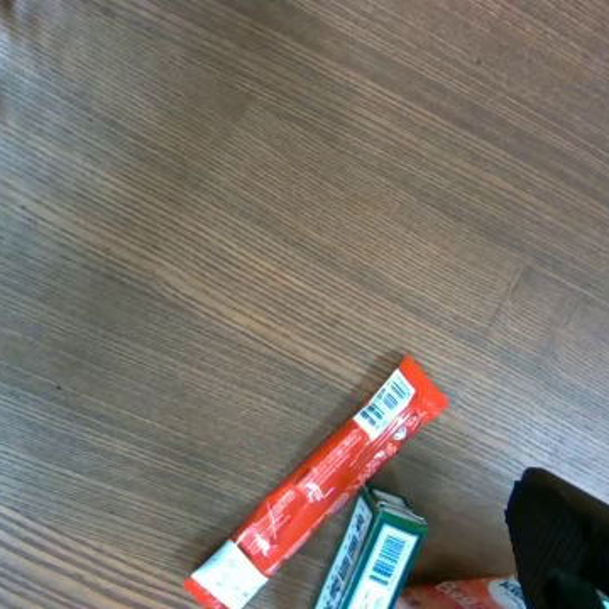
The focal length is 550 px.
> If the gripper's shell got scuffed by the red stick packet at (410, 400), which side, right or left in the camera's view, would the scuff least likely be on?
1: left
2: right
1: left
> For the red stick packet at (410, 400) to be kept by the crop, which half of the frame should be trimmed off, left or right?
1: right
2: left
2: left
